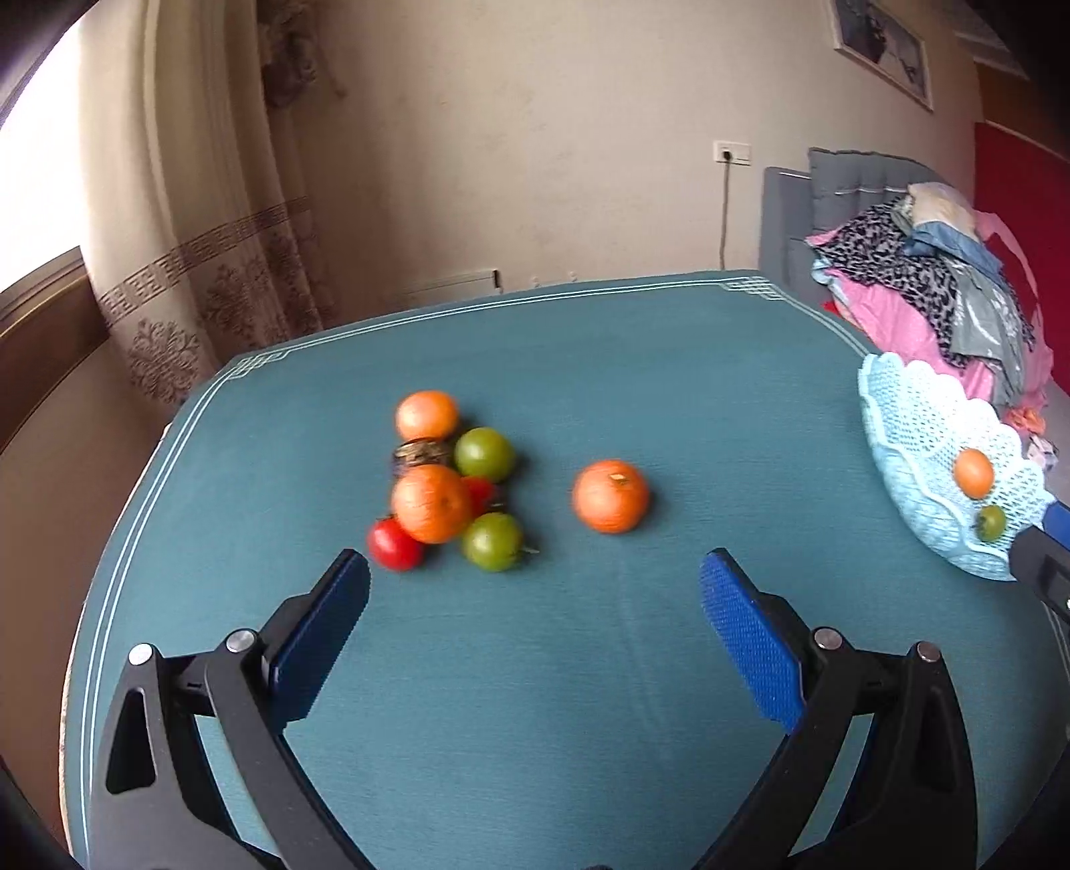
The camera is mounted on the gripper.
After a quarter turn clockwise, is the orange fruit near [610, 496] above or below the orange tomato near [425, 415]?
Below
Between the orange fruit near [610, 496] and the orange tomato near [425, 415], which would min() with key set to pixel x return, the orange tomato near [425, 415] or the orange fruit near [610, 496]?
The orange tomato
